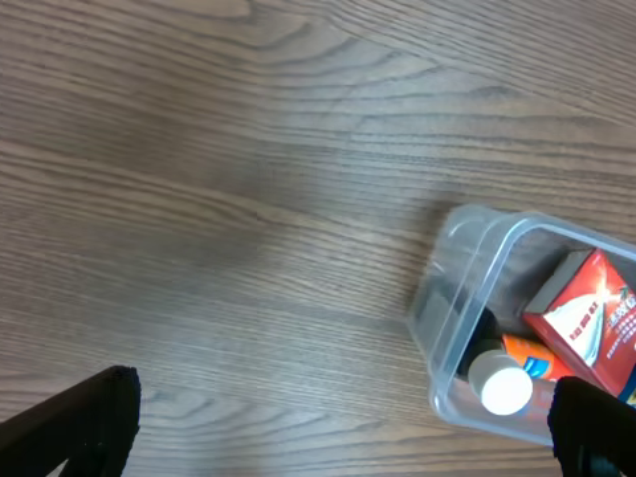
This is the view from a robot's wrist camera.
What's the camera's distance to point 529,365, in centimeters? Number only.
32.5
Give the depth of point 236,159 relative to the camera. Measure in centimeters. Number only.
29.7
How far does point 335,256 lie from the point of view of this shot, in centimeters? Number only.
32.1
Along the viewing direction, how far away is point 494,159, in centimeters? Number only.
31.4
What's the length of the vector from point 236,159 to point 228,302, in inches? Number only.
4.1
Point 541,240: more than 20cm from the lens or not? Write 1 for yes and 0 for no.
1
